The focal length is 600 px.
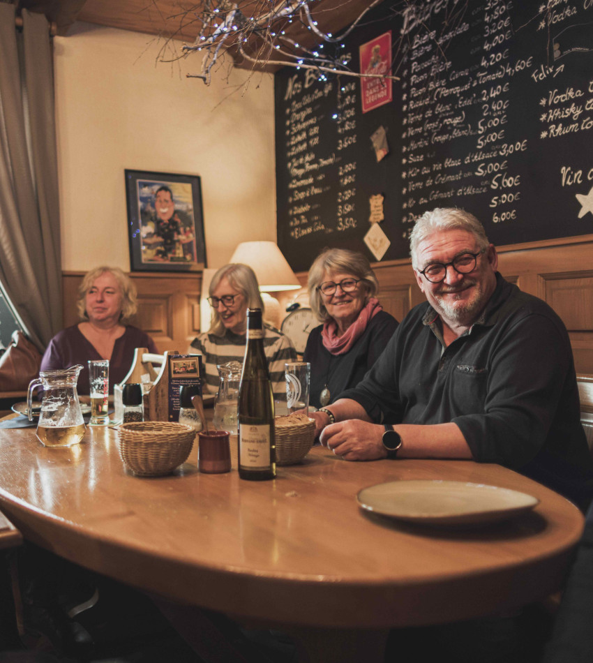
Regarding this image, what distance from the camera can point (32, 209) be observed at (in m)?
3.95

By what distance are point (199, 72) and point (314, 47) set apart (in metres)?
0.91

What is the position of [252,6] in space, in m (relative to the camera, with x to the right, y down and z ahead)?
(-0.23, -1.65, 3.04)

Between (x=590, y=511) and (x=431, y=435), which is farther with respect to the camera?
(x=431, y=435)

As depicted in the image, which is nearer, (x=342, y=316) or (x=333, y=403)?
(x=333, y=403)

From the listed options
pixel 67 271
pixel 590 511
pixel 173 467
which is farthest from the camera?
pixel 67 271

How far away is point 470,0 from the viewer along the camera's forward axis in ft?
10.2

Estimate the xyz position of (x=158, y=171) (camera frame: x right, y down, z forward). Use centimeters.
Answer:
(-104, -120, 447)

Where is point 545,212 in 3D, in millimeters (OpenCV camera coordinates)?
(1149, -548, 2750)

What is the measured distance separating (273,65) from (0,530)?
4.60 metres

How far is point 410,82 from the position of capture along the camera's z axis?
3.55 m

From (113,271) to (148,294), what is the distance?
0.68m

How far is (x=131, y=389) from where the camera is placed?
1.66 metres

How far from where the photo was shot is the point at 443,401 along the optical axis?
167 cm

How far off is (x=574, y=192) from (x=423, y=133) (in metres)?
1.11

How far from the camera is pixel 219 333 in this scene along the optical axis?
3.01 m

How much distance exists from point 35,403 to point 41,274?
1982mm

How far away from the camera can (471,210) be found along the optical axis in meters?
3.14

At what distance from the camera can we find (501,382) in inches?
57.0

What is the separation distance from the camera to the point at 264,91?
4.90 metres

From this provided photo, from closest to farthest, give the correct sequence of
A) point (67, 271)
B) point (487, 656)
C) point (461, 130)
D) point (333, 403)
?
point (487, 656) → point (333, 403) → point (461, 130) → point (67, 271)

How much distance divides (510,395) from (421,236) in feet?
2.06

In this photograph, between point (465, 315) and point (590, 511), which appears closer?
point (590, 511)
